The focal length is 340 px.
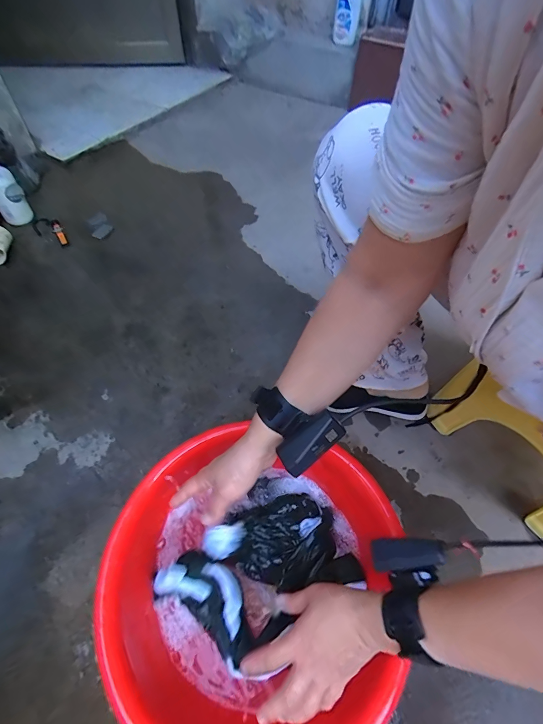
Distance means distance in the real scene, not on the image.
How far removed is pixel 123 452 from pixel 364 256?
0.517 m

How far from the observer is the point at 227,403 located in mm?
662

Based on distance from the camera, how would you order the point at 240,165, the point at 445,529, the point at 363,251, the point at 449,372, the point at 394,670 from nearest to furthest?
the point at 363,251, the point at 394,670, the point at 445,529, the point at 449,372, the point at 240,165

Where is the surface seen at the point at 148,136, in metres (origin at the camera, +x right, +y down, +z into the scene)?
(-0.417, -0.762, 1.159)

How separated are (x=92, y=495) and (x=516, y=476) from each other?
719 millimetres

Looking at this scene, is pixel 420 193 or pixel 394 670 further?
pixel 394 670

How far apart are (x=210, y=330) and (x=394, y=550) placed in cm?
55.3

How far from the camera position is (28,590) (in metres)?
0.497

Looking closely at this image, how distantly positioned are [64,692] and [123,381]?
47.1 centimetres

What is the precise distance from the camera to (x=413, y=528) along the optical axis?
56.2 cm

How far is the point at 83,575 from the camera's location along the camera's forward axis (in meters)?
0.508

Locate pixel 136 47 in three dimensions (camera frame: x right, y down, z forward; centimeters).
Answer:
(-49.3, -114.7, 125.1)

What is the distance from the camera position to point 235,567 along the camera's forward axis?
1.561 ft

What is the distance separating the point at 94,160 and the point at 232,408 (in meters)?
0.928

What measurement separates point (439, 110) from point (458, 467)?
1.897 ft

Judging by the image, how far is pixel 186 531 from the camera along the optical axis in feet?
1.666

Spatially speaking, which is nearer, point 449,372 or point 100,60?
point 449,372

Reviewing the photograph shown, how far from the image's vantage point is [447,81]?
0.187m

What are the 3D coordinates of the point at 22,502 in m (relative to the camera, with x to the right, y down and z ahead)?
(-0.402, 0.227, 0.553)

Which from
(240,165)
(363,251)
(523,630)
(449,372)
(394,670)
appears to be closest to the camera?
(523,630)

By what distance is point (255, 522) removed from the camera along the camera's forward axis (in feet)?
1.646

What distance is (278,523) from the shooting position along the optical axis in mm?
505

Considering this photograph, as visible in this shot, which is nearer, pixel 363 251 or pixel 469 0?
pixel 469 0
